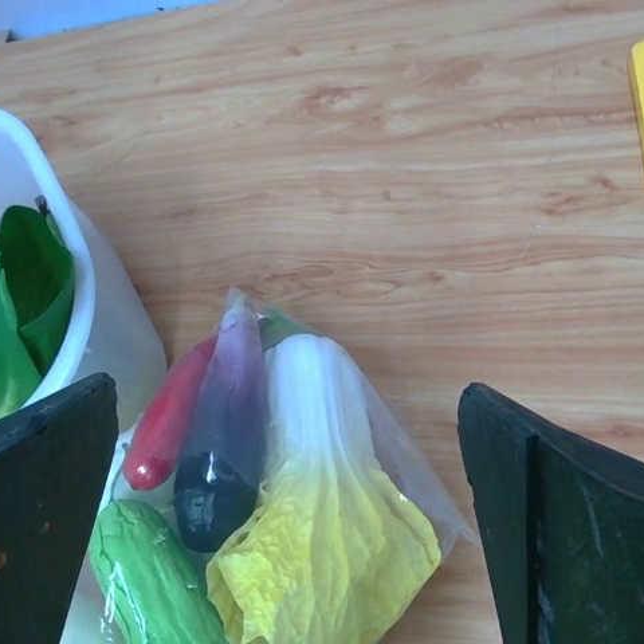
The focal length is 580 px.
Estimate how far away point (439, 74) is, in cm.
49.7
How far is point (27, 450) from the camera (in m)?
0.101
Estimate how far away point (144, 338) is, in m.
0.418
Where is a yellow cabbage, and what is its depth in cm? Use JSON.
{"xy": [321, 570], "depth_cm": 27.2}
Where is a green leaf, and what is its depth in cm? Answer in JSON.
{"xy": [0, 376], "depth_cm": 33.6}
